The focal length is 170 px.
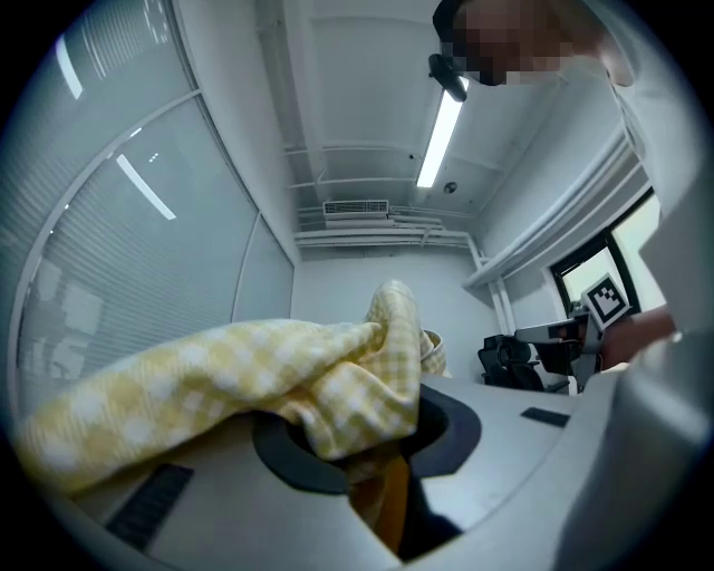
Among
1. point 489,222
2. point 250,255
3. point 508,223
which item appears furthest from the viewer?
point 489,222

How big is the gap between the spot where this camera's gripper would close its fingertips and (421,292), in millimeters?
2628

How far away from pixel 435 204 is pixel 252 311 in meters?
3.057

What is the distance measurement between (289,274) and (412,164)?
90.82 inches

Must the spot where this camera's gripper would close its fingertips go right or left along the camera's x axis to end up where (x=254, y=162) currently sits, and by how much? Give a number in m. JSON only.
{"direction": "left", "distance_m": 0.963}

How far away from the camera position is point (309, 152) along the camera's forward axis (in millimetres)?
1748

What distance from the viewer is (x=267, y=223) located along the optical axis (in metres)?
1.552

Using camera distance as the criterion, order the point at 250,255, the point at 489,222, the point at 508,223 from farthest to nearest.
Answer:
the point at 489,222
the point at 508,223
the point at 250,255

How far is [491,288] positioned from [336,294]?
8.058 ft

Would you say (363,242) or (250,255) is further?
(363,242)

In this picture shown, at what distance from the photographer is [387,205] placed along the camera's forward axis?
83.91 inches

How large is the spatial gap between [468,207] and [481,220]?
0.334 meters

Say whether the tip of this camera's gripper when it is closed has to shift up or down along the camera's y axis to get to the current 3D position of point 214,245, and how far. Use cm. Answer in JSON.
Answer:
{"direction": "up", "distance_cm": 30.1}

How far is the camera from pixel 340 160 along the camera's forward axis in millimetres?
1997

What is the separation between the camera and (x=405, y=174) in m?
2.179

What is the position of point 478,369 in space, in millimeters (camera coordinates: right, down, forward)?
(1774, 1262, 2042)

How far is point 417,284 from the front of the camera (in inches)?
102.59

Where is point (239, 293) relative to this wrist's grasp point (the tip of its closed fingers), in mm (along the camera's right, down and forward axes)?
(-899, 14, 1001)

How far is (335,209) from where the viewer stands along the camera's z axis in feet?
6.975

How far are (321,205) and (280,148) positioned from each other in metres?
1.065

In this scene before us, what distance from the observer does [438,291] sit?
257.2 centimetres

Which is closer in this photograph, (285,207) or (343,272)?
(285,207)

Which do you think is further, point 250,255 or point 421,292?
point 421,292

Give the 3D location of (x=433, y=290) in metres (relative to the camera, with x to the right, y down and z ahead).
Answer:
(1.203, 0.090, 2.573)

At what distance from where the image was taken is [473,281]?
2372 mm

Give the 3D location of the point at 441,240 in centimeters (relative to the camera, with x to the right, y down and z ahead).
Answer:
(136.3, -73.6, 256.8)

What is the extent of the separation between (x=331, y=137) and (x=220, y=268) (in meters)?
1.978
